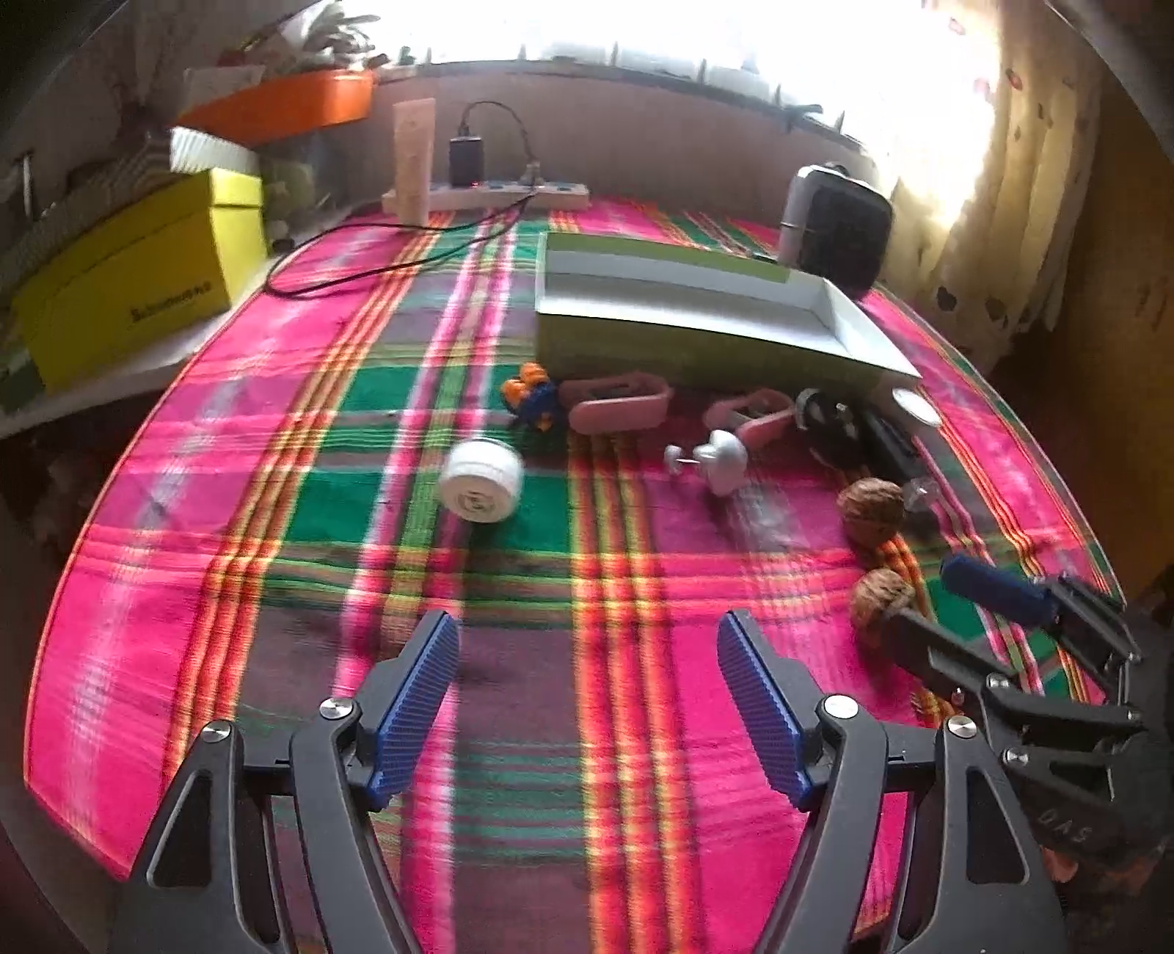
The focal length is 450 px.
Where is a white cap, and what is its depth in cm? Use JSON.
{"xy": [478, 485], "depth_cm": 14.6}
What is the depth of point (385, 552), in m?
0.15
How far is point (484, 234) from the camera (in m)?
0.38
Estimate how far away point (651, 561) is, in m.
0.16
